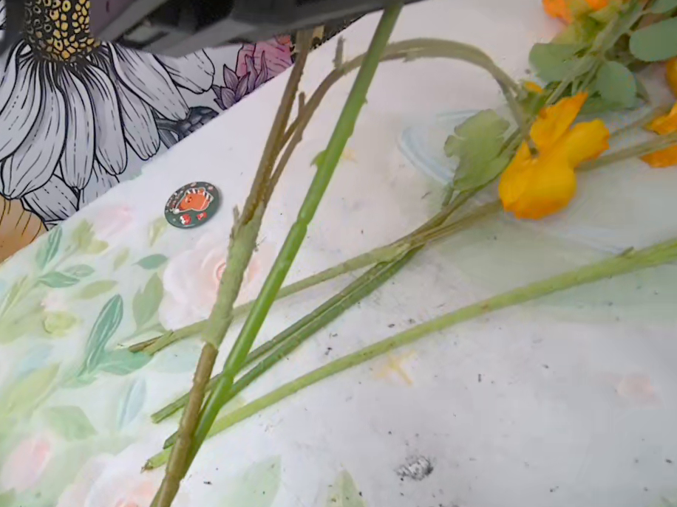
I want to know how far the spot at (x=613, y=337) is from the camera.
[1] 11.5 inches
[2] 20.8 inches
[1]
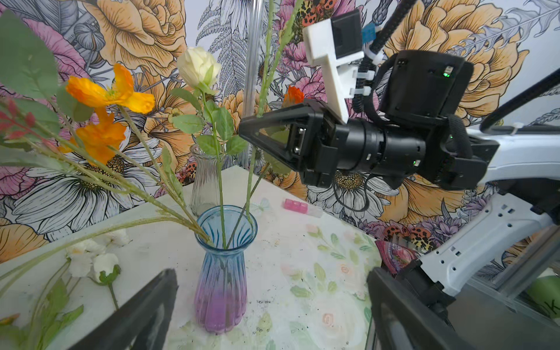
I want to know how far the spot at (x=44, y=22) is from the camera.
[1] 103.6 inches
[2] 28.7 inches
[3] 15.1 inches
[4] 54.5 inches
[3]
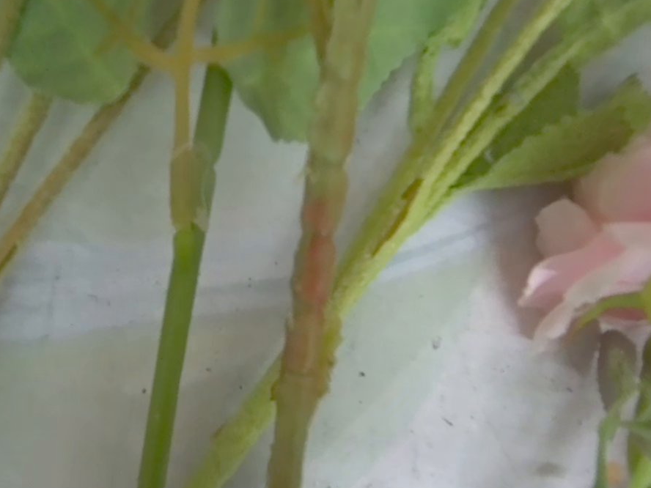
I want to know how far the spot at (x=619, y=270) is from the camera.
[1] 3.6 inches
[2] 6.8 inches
[1]
